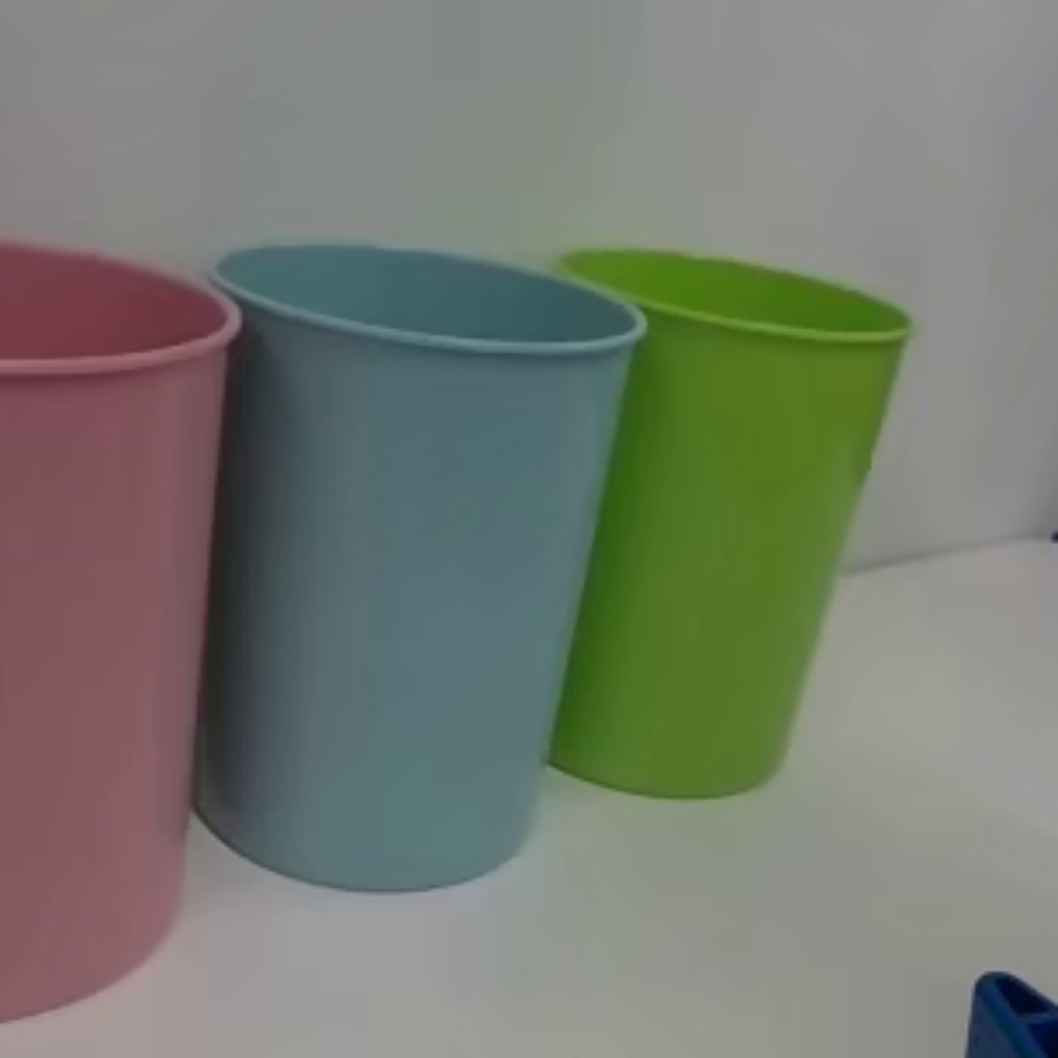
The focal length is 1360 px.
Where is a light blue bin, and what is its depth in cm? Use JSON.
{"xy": [406, 503], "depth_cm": 46.6}
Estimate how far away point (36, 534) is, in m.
0.38
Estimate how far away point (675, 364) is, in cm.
55.2
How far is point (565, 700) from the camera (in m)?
0.63
